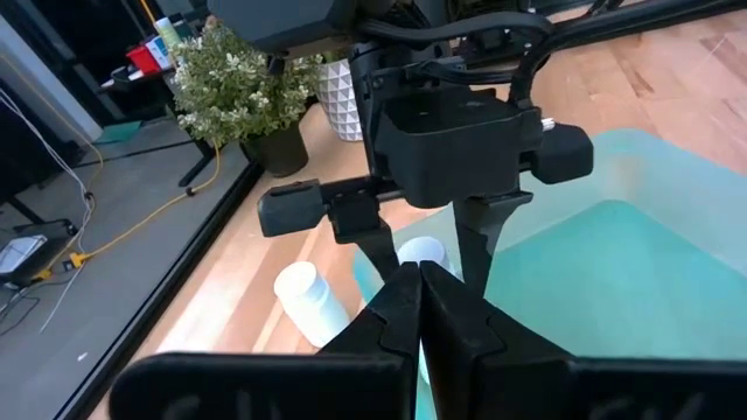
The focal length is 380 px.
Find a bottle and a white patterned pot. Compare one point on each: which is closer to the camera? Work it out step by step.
Bottle: pixel (312, 307), depth ~ 28.7 cm
White patterned pot: pixel (335, 82), depth ~ 51.2 cm
Compare the depths: 28.7 < 51.2
Answer: bottle
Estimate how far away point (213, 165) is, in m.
2.858
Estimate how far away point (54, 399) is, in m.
1.539
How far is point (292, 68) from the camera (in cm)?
47.0
